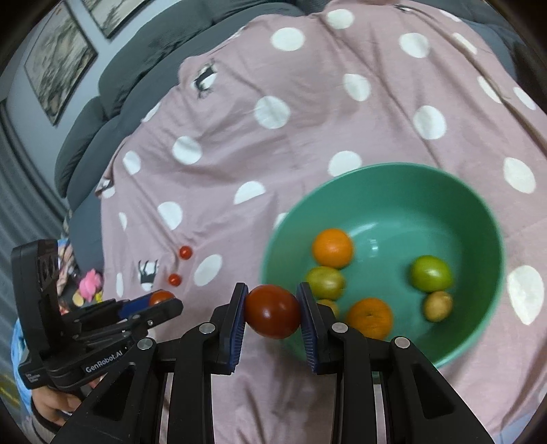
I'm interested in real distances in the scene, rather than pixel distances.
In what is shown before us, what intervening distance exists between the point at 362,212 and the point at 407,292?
0.107 metres

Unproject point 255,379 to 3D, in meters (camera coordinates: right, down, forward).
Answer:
(-0.017, 0.143, 0.172)

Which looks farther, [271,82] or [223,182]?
[223,182]

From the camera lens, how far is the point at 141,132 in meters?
0.419

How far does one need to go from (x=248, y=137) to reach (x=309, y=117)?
0.131m

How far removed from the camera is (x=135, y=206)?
466 mm

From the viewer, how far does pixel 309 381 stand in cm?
15.2

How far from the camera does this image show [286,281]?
0.663 ft

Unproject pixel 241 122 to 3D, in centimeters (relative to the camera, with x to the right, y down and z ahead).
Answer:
(-6.2, -22.6, 38.0)

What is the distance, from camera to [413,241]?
196mm

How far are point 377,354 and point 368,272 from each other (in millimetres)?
161

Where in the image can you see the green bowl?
(479, 211)

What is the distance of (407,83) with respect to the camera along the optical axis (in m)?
0.264

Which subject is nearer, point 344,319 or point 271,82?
point 344,319

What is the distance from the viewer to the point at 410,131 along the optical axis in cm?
29.6

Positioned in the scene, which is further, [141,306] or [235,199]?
[235,199]

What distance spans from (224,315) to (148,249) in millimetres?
449

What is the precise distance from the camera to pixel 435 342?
4.63 inches
